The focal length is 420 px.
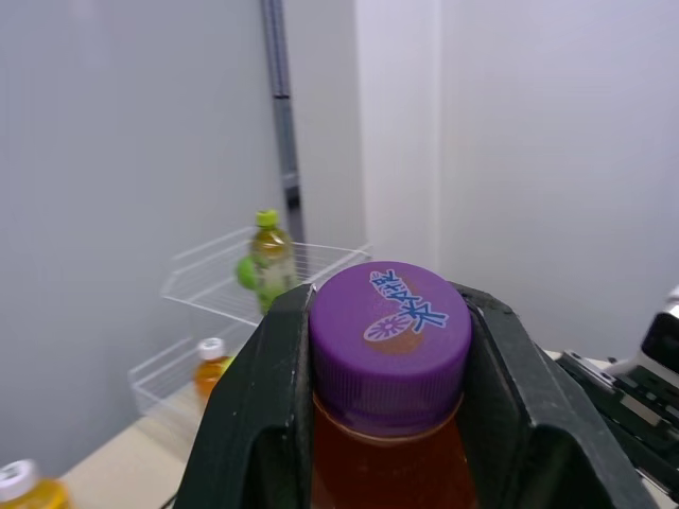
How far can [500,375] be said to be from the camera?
6.6 centimetres

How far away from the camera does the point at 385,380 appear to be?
68 mm

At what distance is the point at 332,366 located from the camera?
0.07 metres

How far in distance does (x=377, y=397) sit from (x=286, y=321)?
21 millimetres

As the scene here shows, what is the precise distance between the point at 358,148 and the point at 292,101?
0.21 m

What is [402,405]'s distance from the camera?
0.07 metres

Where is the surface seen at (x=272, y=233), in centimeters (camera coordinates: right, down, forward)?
(-9.9, -3.0, 58.1)

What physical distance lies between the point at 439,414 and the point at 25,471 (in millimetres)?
453

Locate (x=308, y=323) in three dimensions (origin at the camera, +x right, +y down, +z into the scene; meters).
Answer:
(-0.007, 0.013, 0.079)

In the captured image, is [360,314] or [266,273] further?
[266,273]

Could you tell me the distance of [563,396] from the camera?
61mm

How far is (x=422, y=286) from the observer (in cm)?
8.5

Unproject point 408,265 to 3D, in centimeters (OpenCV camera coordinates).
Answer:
(1.4, 0.2, 9.1)

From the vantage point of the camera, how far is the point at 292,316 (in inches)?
3.04

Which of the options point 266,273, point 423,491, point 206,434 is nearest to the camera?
point 206,434

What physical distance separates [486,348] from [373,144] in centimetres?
94.4

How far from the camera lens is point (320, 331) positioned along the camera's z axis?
7.5 cm

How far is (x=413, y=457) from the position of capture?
0.257 feet

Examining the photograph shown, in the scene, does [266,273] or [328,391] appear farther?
[266,273]

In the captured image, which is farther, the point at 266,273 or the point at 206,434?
the point at 266,273

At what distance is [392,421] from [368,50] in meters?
0.95

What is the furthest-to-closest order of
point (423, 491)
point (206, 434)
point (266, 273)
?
point (266, 273), point (423, 491), point (206, 434)
